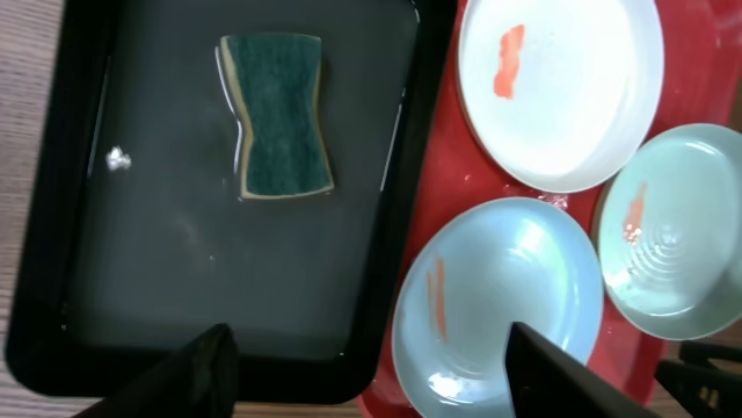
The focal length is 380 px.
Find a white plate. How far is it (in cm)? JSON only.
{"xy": [560, 80], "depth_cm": 29.3}
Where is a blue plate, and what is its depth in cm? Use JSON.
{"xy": [499, 304], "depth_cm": 29.9}
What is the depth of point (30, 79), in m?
0.195
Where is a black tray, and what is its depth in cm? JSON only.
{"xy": [174, 232], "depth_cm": 22.3}
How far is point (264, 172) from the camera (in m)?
0.209
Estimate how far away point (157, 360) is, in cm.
22.8
